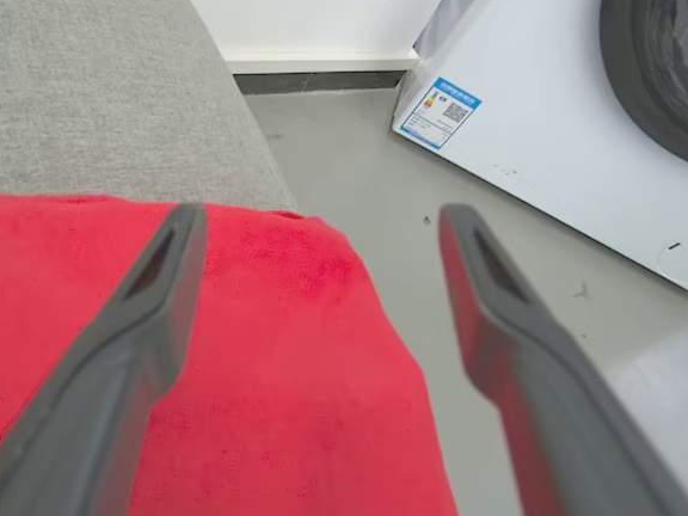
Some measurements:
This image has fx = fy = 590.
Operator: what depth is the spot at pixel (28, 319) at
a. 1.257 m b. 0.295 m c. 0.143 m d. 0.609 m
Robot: c
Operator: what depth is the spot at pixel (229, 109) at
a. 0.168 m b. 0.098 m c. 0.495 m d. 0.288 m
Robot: d
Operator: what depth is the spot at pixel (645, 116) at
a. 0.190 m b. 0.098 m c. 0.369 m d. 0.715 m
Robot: d
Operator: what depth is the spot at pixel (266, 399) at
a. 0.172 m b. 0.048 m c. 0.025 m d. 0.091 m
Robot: a
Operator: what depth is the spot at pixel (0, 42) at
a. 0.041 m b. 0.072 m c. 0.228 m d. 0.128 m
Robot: c
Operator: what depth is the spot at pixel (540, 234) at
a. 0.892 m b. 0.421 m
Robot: a
